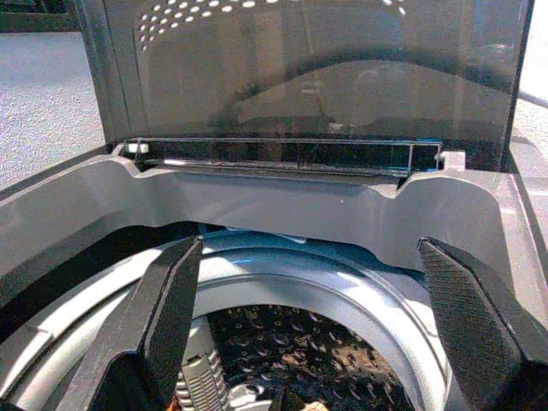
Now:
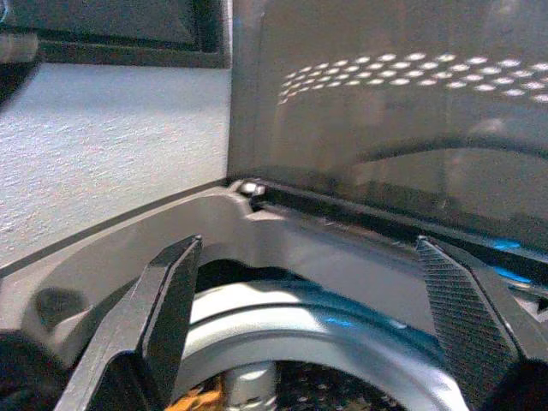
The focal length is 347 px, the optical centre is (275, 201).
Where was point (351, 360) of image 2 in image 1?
[276, 292]
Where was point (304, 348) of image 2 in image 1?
[229, 294]
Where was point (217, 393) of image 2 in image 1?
hidden
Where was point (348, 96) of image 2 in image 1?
[206, 29]
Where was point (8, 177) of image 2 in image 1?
out of view
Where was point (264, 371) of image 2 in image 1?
[196, 328]
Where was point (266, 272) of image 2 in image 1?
[175, 232]
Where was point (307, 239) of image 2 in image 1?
[202, 185]
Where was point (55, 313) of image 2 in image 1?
out of view
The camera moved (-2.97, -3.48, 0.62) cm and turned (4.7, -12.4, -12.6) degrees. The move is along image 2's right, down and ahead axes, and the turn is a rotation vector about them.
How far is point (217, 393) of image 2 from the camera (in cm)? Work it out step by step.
Same point in image 1: hidden, so can't triangulate
Depth: about 44.7 cm
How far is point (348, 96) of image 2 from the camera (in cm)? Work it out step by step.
Same point in image 1: (206, 29)
Lens distortion: small
With the camera's turn undone = (206, 29) rotated by (-4.7, 12.4, 12.6) degrees = (317, 62)
Parallax in y = 62 - 96 = -34 px
Pixels from centre = 62 - 201 = -139 px
Depth = (focal length * move down - pixels from centre * move ahead) / parallax = (347 * (-3.48) - (-139) * 0.62) / (-34) = (-1207.56 - (-86.18)) / (-34) = -1121.38 / (-34) = 33.0 cm
